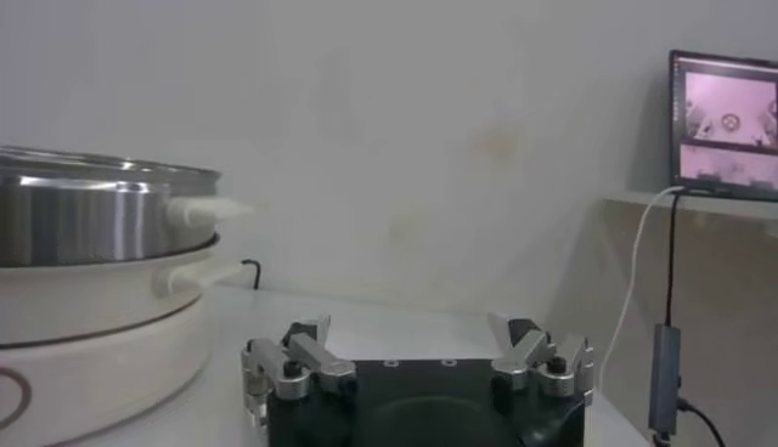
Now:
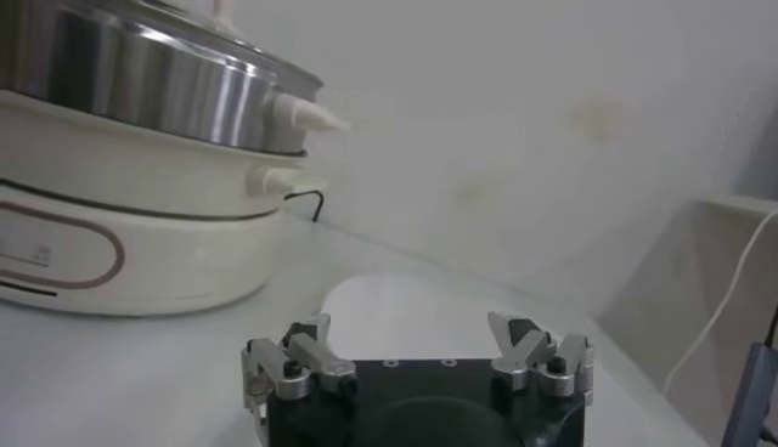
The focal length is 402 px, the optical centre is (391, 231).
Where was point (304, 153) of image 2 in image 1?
[216, 239]
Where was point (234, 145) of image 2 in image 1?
[138, 256]
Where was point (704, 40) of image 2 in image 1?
[569, 63]
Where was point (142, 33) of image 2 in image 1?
[22, 182]
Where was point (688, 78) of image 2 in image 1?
[565, 96]
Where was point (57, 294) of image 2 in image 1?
out of view
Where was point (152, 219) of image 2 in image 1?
[61, 345]
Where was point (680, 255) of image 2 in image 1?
[597, 251]
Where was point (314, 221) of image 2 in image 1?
[255, 288]
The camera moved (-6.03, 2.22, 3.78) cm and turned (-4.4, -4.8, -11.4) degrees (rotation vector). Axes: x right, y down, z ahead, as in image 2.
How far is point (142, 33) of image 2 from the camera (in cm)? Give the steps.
Same point in image 1: (22, 182)
Lens distortion: small
Corrected for the turn = (22, 182) rotated by (4.4, 4.8, 11.4) degrees = (92, 89)
Disparity in y = 89 - 33 = 56 px
Pixels from centre = 89 - 231 = -142 px
Depth = (focal length × move down - pixels from centre × move ahead) / disparity = (402 × 2.22 - (-142) × 3.78) / 56 = (892.44 - (-536.76)) / 56 = 1429.2 / 56 = 25.5 cm
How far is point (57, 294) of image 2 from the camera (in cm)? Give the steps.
Same point in image 1: out of view, so can't triangulate
Estimated depth ≈ 26.4 cm
